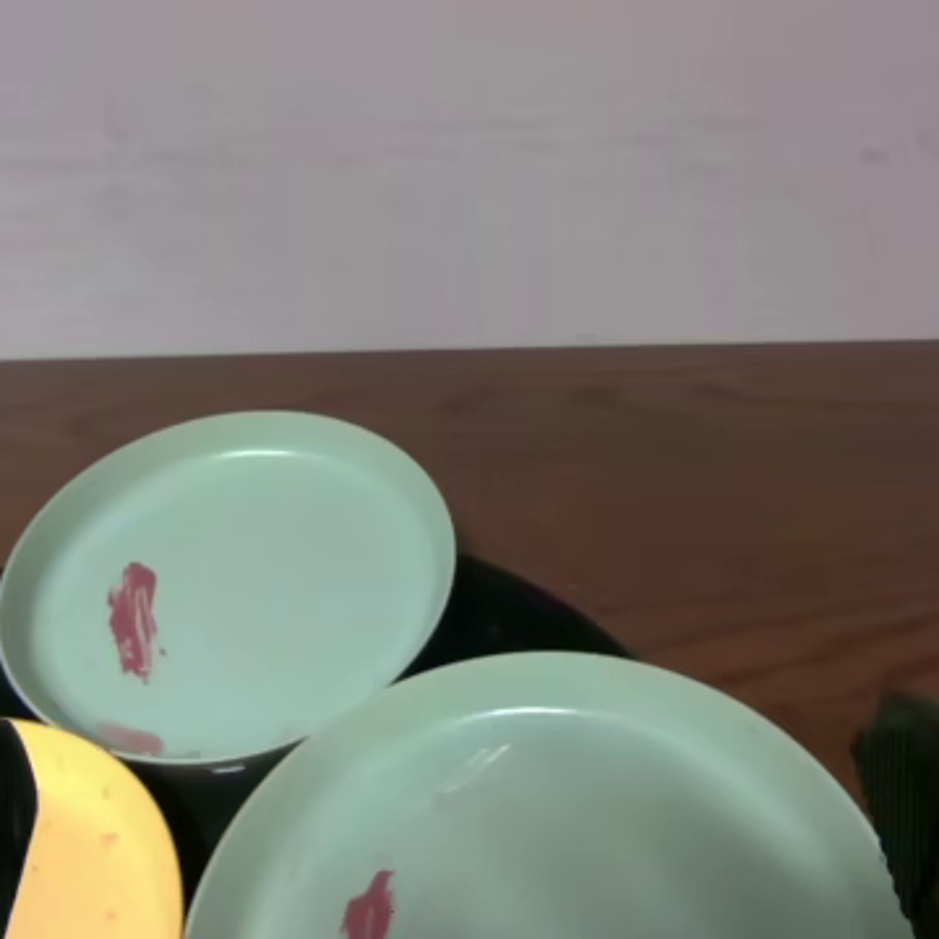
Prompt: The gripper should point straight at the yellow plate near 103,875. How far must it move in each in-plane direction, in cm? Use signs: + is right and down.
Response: (-9.6, +14.4)

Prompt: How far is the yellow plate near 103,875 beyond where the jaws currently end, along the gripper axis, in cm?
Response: 10.5

